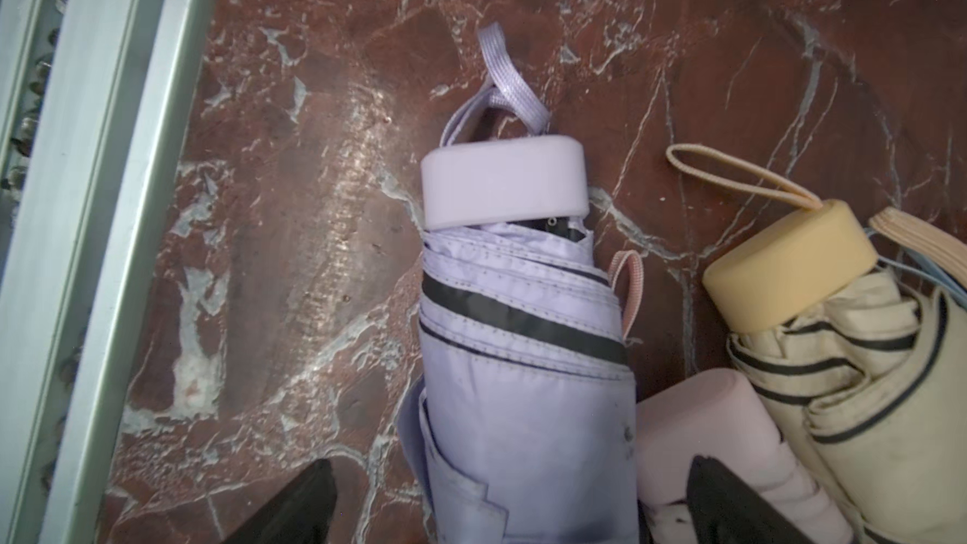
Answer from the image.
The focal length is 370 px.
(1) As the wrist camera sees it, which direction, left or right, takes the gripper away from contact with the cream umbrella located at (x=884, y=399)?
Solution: Left.
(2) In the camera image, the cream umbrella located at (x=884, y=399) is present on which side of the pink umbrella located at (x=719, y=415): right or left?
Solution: Right.
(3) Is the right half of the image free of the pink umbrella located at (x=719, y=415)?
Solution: No.
